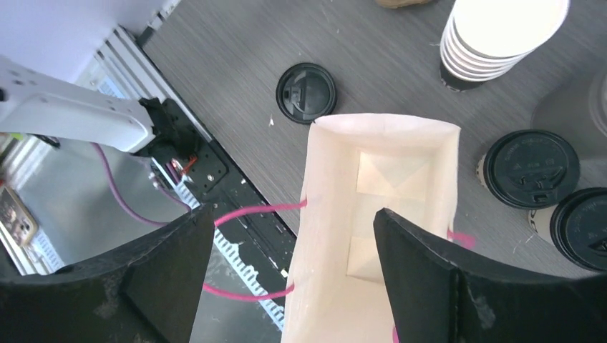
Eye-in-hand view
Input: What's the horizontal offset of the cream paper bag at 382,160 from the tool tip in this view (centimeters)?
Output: About 13.6 centimeters to the right, I think.
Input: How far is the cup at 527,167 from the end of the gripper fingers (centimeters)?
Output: 31.5 centimeters.
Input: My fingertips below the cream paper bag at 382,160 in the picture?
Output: Yes.
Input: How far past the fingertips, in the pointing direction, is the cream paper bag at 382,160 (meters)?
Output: 0.253 meters forward.
